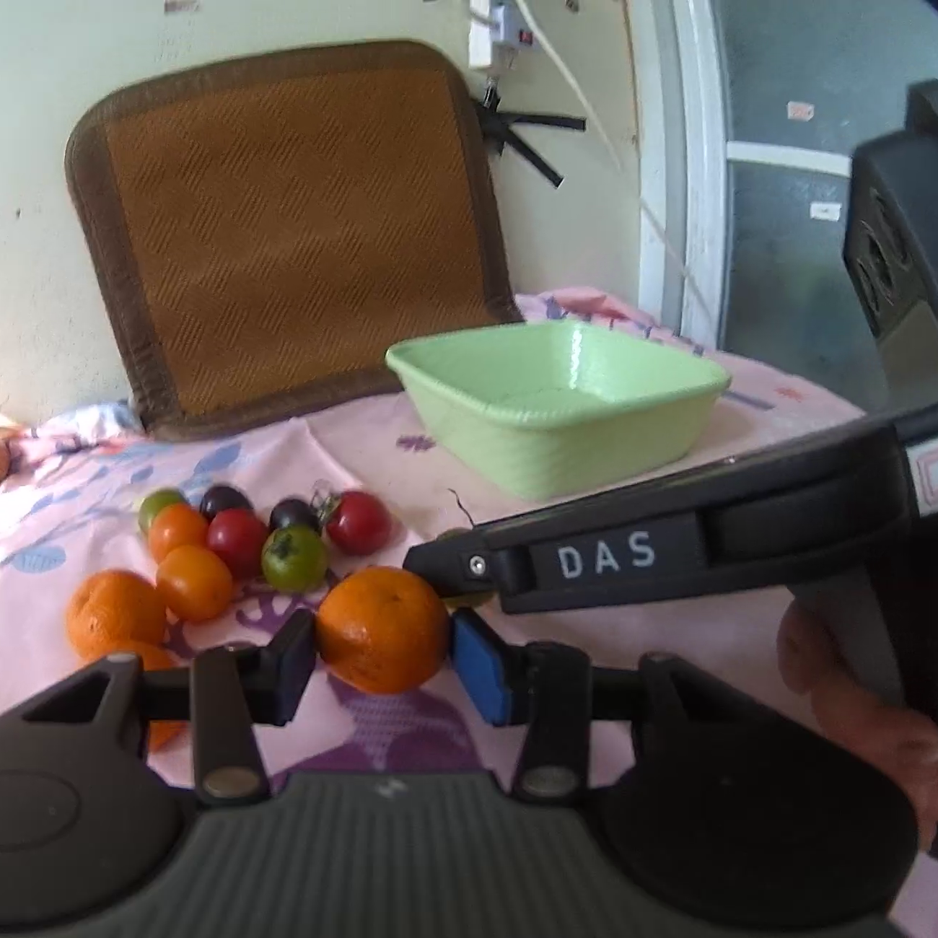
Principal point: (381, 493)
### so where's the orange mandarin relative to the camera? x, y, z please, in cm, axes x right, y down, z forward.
-0.2, 3.4, 13.6

